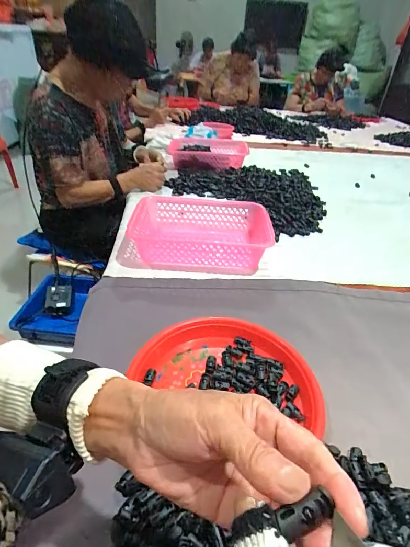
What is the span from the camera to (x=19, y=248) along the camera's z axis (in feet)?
6.600

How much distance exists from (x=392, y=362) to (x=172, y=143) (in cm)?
115.7

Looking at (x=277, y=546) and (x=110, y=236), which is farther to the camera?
(x=110, y=236)

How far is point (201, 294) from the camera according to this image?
630mm

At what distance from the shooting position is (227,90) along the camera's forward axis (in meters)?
2.335

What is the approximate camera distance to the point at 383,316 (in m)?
0.605

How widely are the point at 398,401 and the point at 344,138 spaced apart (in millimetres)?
1831

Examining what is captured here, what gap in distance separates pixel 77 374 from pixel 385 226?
895 millimetres

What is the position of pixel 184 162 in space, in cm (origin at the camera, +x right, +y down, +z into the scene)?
(-7.8, -42.6, 123.7)

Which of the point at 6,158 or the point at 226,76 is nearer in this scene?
the point at 6,158

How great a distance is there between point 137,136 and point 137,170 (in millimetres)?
816

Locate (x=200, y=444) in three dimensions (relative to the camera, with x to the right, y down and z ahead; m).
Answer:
(-0.002, 0.089, 0.168)

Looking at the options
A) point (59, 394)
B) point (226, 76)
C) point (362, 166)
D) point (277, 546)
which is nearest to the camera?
point (277, 546)

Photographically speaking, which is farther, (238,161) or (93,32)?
(238,161)

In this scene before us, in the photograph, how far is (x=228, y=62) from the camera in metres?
2.237

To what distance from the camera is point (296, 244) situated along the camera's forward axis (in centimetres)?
81.2

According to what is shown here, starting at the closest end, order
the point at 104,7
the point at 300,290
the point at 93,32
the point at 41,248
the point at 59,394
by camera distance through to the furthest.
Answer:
the point at 59,394
the point at 300,290
the point at 104,7
the point at 93,32
the point at 41,248

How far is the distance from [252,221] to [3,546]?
713 mm

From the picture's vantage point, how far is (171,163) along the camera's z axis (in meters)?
1.289

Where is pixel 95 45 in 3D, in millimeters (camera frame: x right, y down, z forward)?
(-319, -668, 940)

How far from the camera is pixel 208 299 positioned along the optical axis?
62.3 centimetres

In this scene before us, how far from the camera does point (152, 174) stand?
41.26 inches

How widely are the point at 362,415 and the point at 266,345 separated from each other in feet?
0.520
